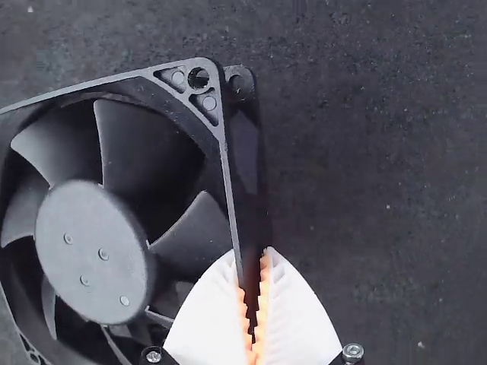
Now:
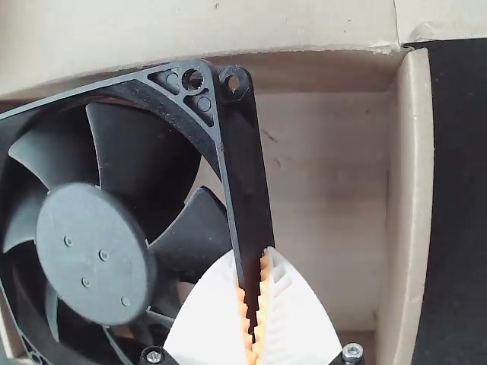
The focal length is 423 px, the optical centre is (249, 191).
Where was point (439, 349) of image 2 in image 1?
out of view
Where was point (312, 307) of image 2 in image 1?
moved
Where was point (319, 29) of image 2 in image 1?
out of view
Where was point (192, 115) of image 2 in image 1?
moved
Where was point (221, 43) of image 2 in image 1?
out of view
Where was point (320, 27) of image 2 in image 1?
out of view
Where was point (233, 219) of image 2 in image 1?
moved
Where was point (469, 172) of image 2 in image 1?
out of view
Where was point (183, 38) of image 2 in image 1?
out of view
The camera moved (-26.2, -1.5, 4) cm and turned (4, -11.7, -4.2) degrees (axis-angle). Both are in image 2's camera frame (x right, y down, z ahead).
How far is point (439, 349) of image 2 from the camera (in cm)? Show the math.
In image 1: out of view, so can't triangulate
Depth by eye ≈ 19.0 cm
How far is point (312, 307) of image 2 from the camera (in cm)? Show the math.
In image 1: it moved, so can't triangulate
Depth by eye ≈ 11.6 cm
